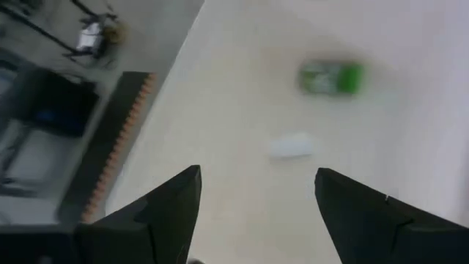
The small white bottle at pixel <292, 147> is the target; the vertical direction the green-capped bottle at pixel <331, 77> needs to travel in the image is down.
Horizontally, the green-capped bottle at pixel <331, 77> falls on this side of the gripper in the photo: right
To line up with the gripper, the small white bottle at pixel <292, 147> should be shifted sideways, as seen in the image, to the left.
